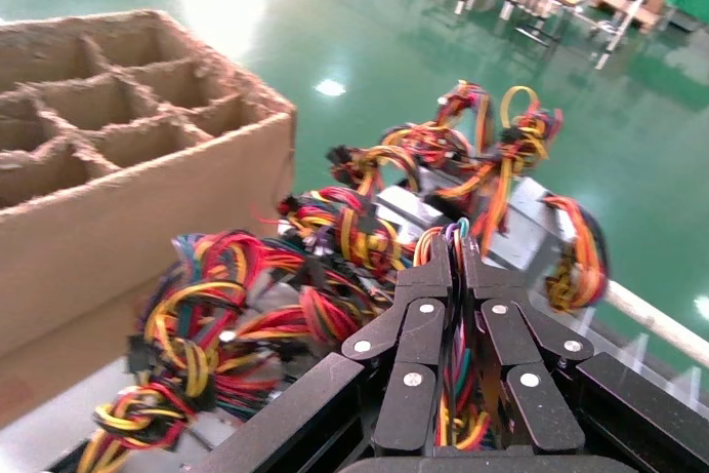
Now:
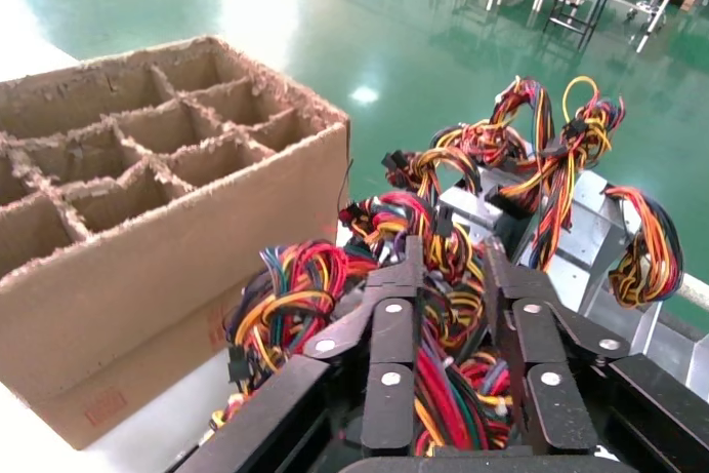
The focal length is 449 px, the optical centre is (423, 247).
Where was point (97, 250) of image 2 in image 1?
out of view
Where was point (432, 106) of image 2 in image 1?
[396, 104]
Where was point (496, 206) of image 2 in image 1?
[434, 207]
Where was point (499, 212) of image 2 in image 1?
[437, 214]
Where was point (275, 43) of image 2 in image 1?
[237, 27]
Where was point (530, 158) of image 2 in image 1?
[472, 162]
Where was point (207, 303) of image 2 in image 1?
[130, 290]
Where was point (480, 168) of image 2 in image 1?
[421, 169]
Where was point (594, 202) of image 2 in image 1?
[531, 209]
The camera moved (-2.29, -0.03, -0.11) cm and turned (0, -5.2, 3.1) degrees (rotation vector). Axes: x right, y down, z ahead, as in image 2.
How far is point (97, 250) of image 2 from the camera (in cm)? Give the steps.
In image 1: out of view, so can't triangulate
Depth ~ 34.8 cm
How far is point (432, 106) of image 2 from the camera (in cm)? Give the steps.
In image 1: (396, 104)
Lens distortion: small
Corrected for the turn = (396, 104) rotated by (0, 5.2, -3.1) degrees = (429, 105)
Shift in x = 429 - 432 = -3 px, too small to triangulate
Depth ~ 267.2 cm
